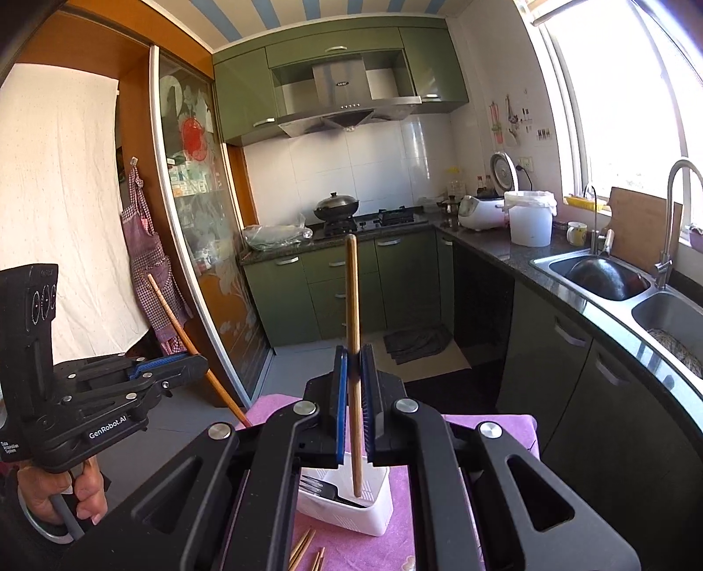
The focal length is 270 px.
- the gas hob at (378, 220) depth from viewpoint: 181.6 centimeters
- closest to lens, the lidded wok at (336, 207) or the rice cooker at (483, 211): The rice cooker
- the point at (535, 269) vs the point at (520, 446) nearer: The point at (520, 446)
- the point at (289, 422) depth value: 7.4 centimeters
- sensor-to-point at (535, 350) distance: 71.3 centimeters
